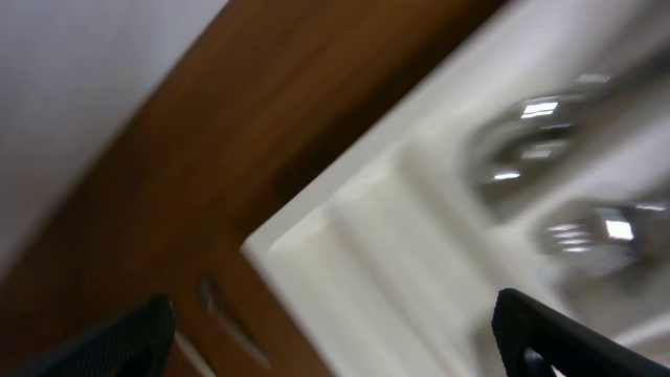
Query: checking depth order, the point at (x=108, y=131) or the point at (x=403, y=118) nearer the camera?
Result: point at (x=403, y=118)
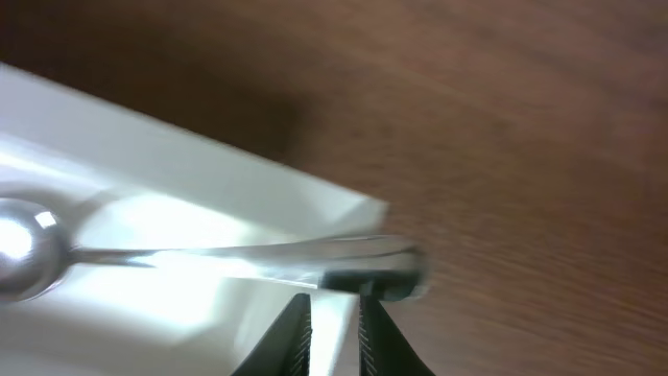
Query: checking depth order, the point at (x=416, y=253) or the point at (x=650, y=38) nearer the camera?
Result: point at (x=416, y=253)
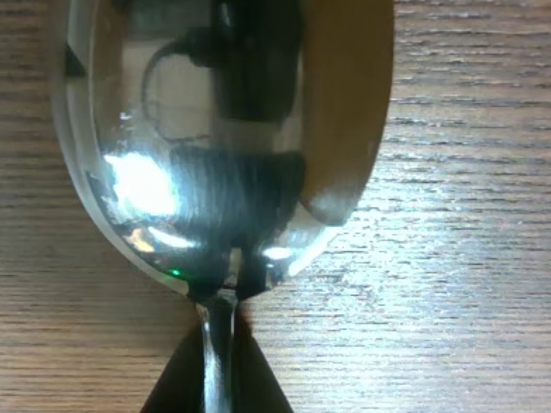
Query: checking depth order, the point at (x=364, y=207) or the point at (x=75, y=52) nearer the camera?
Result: point at (x=75, y=52)
